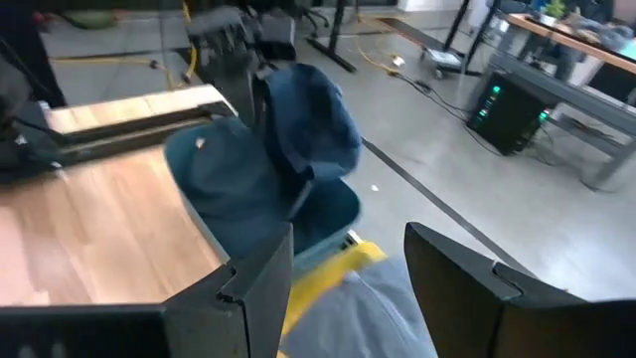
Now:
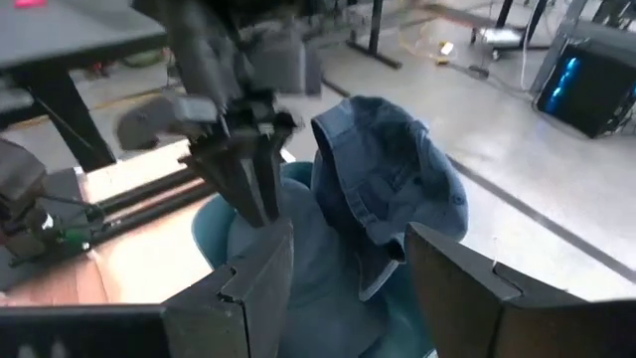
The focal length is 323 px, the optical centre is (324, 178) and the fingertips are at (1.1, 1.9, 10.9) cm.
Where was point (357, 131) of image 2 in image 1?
[293, 87]
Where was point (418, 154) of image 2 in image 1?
[331, 110]
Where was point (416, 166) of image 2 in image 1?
[330, 118]
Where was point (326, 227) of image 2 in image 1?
[267, 163]
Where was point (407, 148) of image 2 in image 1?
[326, 105]
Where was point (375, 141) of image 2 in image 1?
[304, 98]
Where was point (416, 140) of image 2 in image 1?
[331, 99]
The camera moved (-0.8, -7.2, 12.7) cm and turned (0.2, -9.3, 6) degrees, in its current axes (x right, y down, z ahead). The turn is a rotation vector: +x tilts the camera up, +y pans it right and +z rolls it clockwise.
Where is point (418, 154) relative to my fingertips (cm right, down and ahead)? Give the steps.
Match in image 1: (331, 110)
Lens distortion: small
With the camera's turn undone = (331, 110) rotated by (-0.2, 9.3, -6) degrees = (377, 107)
Disparity in y = 107 - 154 = -47 px
Pixels from centre = 107 - 178 = -71 px
Depth = (focal length × move down - pixels from centre × move ahead) / disparity = (323 × (-7.2) - (-71) × 12.7) / (-47) = (-2325.6 - (-901.7)) / (-47) = -1423.9 / (-47) = 30.3 cm
Right of the camera = (x - centre x) × depth / focal length = (418 - 324) × 30.3 / 323 = 8.8 cm
Down from the camera = (y - centre y) × depth / focal length = (154 - 178) × 30.3 / 323 = -2.3 cm
From the fingertips = (right, down, depth) - fingertips = (8.8, -2.3, 30.3) - (1.1, 1.9, 10.9) = (7.7, -4.2, 19.4) cm
Would the fingertips close on that exact spot? no
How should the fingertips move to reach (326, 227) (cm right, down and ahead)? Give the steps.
Match in image 1: (267, 163)
Lens distortion: small
With the camera's turn undone = (267, 163) rotated by (-0.2, 9.3, -6) degrees = (319, 168)
Disparity in y = 168 - 227 = -59 px
Pixels from centre = 168 - 178 = -10 px
Depth = (focal length × move down - pixels from centre × move ahead) / disparity = (323 × (-7.2) - (-10) × 12.7) / (-59) = (-2325.6 - (-127)) / (-59) = -2198.6 / (-59) = 37.3 cm
Right of the camera = (x - centre x) × depth / focal length = (326 - 324) × 37.3 / 323 = 0.2 cm
Down from the camera = (y - centre y) × depth / focal length = (227 - 178) × 37.3 / 323 = 5.7 cm
From the fingertips = (right, down, depth) - fingertips = (0.2, 5.7, 37.3) - (1.1, 1.9, 10.9) = (-0.9, 3.8, 26.4) cm
Would the fingertips close on that exact spot? no
